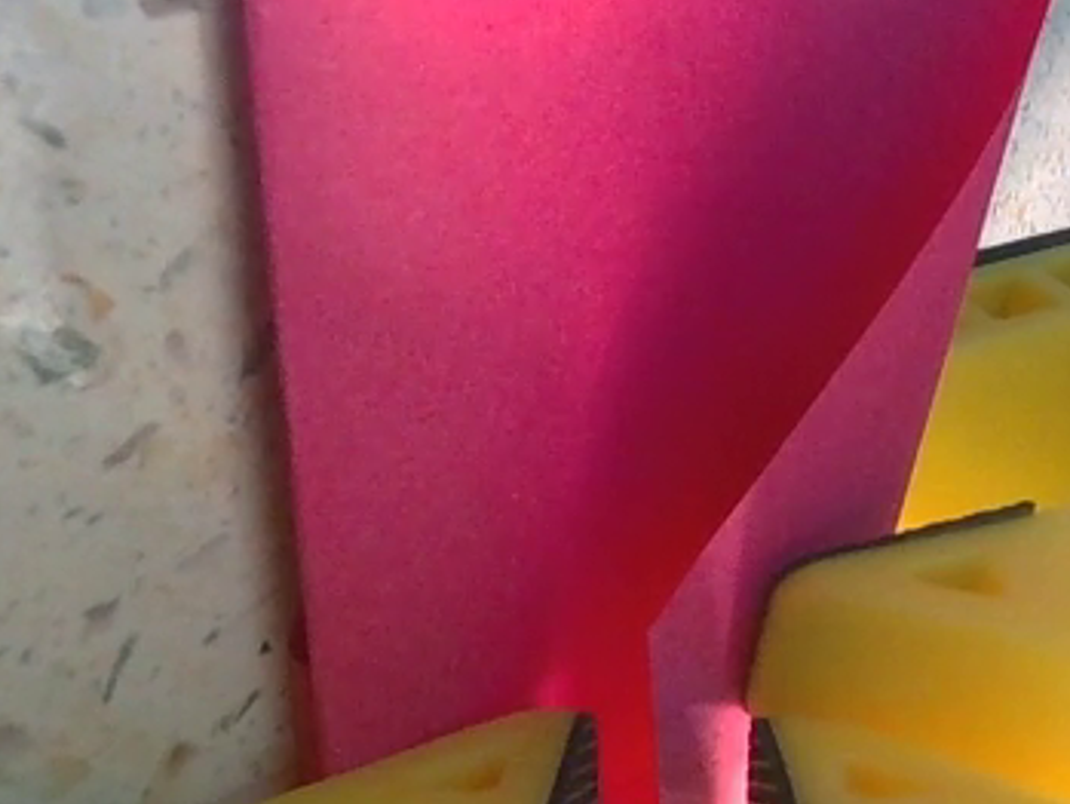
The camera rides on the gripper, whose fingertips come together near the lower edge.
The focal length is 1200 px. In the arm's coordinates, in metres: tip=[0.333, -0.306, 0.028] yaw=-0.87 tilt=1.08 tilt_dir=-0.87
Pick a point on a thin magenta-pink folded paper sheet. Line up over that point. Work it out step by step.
Thin magenta-pink folded paper sheet: at (599, 148)
Where the gripper would land: (666, 764)
Gap right in the image ≈ 0.012 m (as if seen from straight overhead; perspective puts the point's pixel left of the landing spot)
Gap up in the image ≈ 0.045 m
Image right, in the arm's axes = (cos(yaw), sin(yaw)) = (cos(-0.87), sin(-0.87)) = (0.645, -0.764)
Image up, in the arm's axes = (-sin(yaw), cos(yaw)) = (0.764, 0.645)
Move = gap right × image right + gap up × image up = 0.012 × (0.645, -0.764) + 0.045 × (0.764, 0.645) = (0.042, 0.020) m
Goal = tip + move = (0.333, -0.306) + (0.042, 0.020) = (0.375, -0.286) m
Distance to move = √(0.042² + 0.020²) = 0.047 m
Lined up before the move (within 0.02 m)? 0.047 ≥ 0.02, so no
